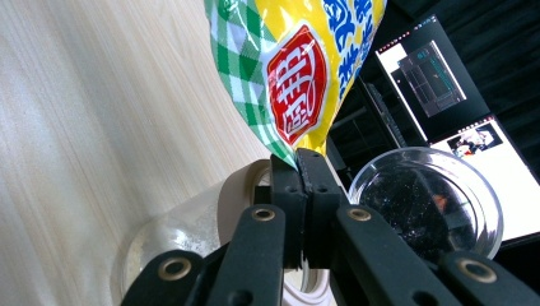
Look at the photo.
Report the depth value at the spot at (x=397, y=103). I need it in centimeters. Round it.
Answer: It's roughly 178 cm from the lens.
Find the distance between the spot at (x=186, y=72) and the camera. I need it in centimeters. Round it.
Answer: Somewhere near 31 cm.
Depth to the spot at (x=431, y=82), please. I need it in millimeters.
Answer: It's about 1613 mm away.
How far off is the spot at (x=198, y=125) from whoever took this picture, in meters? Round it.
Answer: The camera is 0.28 m from the spot at (x=198, y=125).
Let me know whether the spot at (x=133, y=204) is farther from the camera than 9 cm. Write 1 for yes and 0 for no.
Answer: 1
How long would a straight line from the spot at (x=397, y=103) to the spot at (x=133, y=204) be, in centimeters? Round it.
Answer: The distance is about 187 cm.
